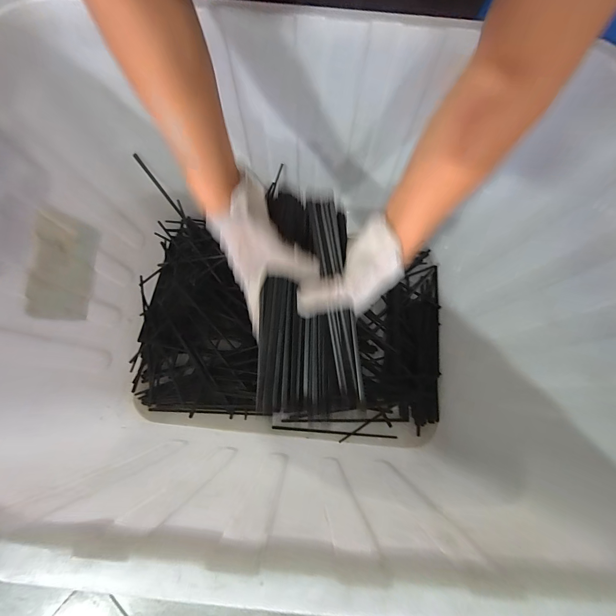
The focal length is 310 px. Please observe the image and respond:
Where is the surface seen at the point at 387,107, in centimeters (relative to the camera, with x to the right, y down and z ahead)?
(10.8, -27.2, 41.4)

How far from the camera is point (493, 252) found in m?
0.500

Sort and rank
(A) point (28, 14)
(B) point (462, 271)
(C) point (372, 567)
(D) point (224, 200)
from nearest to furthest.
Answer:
(C) point (372, 567) < (D) point (224, 200) < (A) point (28, 14) < (B) point (462, 271)

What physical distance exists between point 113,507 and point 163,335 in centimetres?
39.0

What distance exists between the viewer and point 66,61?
380mm

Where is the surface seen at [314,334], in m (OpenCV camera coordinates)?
(0.007, 0.030, 0.345)

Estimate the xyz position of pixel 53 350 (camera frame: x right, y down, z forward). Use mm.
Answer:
(-362, 61, 434)

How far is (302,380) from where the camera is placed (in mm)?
340

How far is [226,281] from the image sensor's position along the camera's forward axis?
0.618 meters

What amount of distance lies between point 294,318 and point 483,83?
0.854ft

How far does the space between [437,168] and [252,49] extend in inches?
10.59

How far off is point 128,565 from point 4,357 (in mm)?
327

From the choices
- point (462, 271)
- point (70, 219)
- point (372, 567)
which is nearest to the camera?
point (372, 567)

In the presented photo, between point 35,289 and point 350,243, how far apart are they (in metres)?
0.415

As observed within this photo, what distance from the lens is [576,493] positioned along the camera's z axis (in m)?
0.305

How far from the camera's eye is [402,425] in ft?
1.953

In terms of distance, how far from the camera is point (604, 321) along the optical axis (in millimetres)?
314

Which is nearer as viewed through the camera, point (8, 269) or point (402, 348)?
point (8, 269)

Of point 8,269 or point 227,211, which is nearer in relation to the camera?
point 227,211

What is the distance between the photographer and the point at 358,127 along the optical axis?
44.9 centimetres

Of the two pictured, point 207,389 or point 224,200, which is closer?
point 224,200

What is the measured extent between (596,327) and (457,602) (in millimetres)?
299

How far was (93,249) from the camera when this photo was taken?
49.9 centimetres
